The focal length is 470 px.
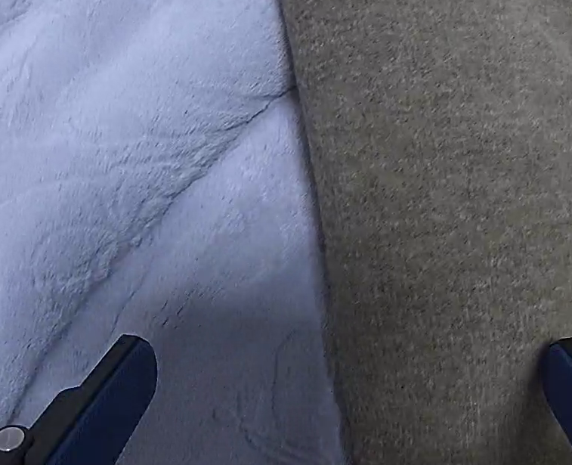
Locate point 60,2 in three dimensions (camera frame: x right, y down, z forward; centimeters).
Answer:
(-8.0, -7.6, 13.2)

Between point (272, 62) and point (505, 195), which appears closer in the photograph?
point (505, 195)

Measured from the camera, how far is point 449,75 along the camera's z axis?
0.118m

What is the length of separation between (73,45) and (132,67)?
0.023 m

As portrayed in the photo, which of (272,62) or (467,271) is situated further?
(272,62)

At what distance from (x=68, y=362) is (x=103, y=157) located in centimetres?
6.3

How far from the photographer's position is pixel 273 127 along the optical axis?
0.151m

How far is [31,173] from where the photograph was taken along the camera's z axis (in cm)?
12.4

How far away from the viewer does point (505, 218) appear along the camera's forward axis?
0.385ft

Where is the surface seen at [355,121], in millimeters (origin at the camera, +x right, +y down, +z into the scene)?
(19, -30, 125)

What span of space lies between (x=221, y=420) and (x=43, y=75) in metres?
0.121

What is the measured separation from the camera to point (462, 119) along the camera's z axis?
118mm

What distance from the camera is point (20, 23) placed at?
0.432ft

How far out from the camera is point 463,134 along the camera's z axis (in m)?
0.118

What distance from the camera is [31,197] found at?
0.122 metres

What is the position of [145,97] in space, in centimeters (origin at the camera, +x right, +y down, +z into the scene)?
(-4.3, -3.9, 13.2)

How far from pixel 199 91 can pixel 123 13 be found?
0.130 ft

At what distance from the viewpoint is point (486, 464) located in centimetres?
11.3
